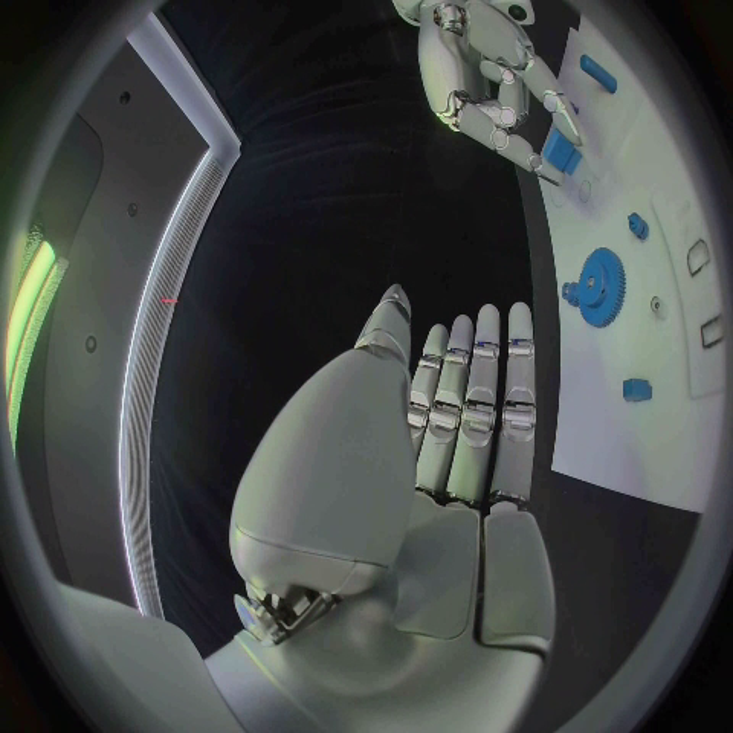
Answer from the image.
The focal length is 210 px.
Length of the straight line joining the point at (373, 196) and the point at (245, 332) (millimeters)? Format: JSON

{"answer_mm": 645}

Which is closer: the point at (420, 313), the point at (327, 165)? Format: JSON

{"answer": "point at (420, 313)"}

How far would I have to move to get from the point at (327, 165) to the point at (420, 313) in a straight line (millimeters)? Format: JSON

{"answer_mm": 741}

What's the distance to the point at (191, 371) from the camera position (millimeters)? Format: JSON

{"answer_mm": 760}

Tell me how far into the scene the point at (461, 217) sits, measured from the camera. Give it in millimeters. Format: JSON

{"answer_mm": 606}

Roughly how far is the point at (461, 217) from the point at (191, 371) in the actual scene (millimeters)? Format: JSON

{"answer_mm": 1229}

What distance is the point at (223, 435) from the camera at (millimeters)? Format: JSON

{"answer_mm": 668}

